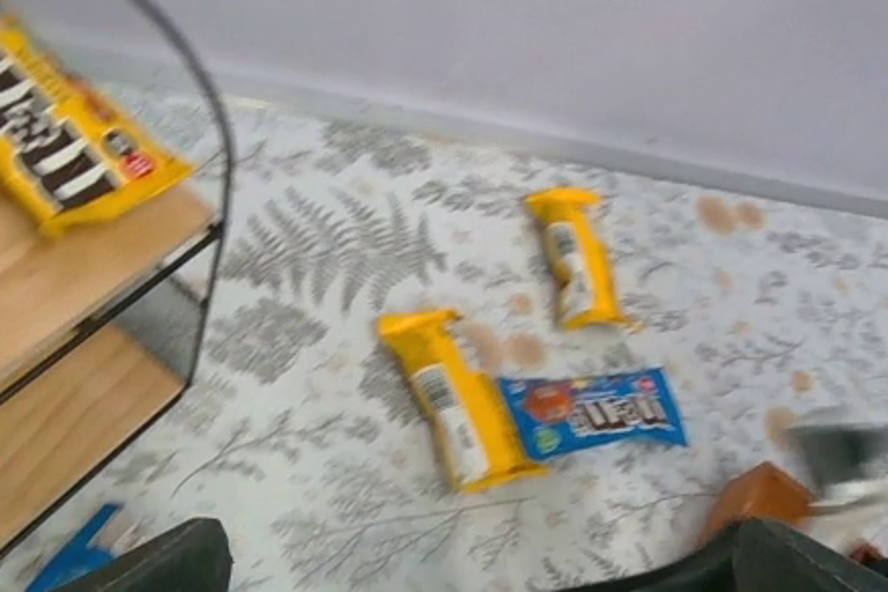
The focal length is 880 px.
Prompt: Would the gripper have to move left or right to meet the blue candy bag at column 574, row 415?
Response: right

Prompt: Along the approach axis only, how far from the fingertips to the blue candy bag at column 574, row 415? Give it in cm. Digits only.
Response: 29.3

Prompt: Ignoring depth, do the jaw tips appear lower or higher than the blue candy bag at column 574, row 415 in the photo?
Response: lower

